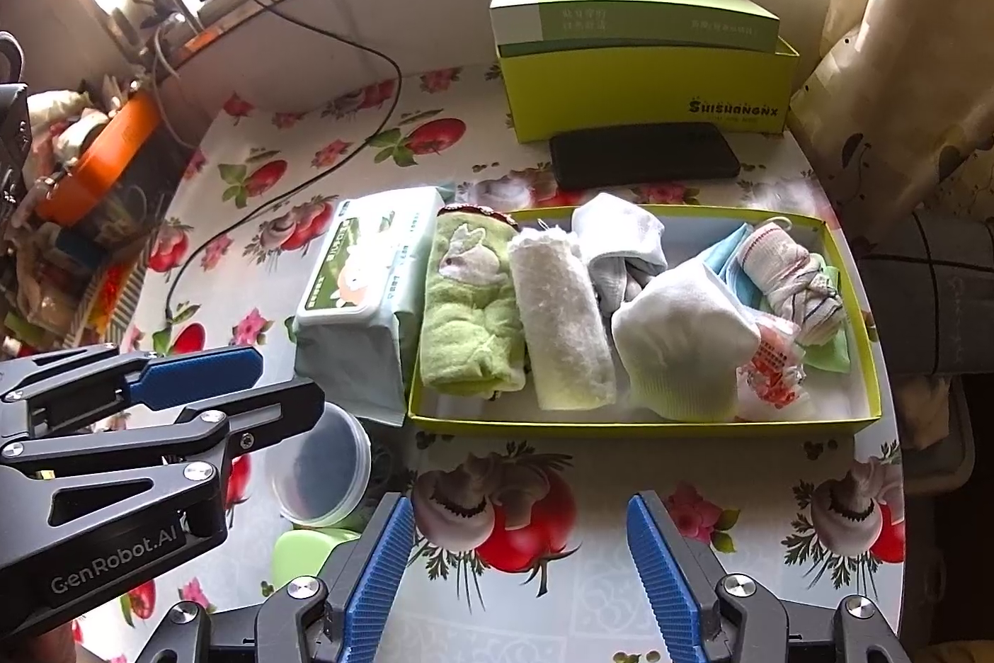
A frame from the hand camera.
Pulling the striped sock roll to centre it in the picture: is the trailing edge its right or left side? right
From the camera's own point of view, is the striped sock roll toward its left or right? right
Relative to the white cloth seen at [689, 346], is the camera's pointing error a leftward one? yes
